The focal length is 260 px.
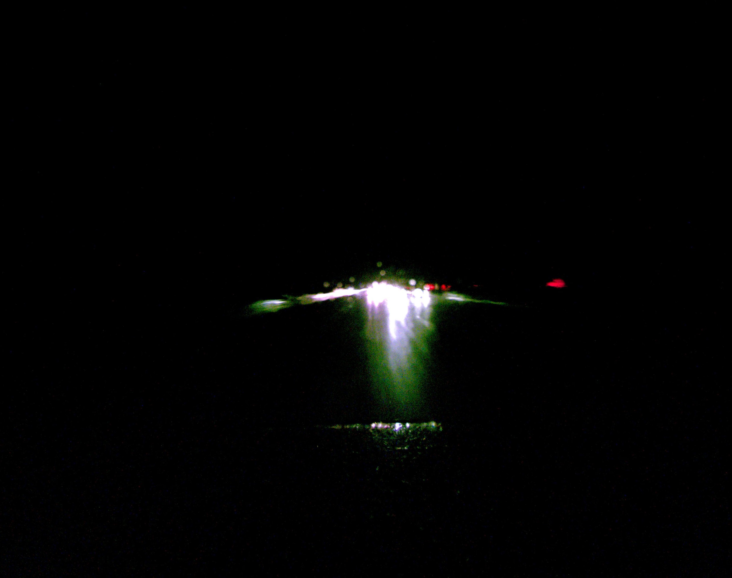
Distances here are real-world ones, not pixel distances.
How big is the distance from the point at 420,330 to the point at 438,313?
6279mm

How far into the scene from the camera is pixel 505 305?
2028 centimetres

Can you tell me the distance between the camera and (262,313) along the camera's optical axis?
42.6 feet

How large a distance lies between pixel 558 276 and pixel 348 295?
43301mm

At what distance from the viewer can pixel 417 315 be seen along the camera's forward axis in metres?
14.6

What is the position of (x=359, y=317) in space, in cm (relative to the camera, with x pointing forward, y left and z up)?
(1471, 47, -148)

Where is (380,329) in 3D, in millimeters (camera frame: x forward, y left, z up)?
(10377, -524, -1510)

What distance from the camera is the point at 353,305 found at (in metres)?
24.4

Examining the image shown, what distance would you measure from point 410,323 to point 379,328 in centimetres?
199

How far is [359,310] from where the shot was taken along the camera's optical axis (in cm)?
1895

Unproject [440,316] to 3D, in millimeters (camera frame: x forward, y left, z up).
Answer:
(13876, -3930, -1349)

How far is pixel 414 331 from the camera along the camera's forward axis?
9653 mm

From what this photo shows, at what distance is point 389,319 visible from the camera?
13304 millimetres

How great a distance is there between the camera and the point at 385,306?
74.9 ft

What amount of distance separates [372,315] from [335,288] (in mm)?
31574

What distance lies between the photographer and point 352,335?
9.29 meters
